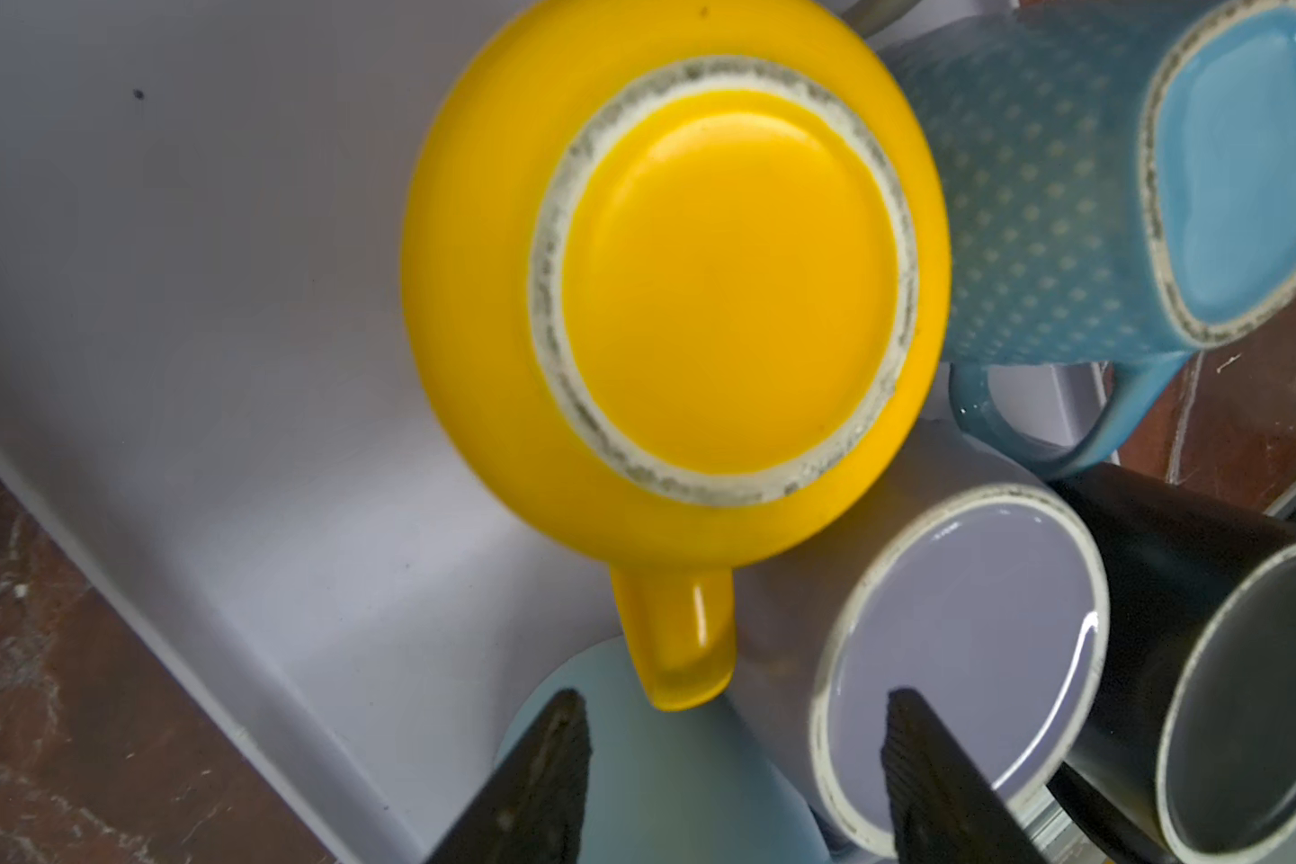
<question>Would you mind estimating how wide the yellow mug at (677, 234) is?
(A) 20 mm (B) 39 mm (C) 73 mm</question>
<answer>C</answer>
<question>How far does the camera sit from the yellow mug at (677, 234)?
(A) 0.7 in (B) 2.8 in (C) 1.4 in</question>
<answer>B</answer>
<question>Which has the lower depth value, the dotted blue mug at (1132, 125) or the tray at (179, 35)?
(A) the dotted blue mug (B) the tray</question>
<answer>A</answer>
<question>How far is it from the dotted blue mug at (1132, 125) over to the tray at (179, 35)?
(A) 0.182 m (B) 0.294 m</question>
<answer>A</answer>
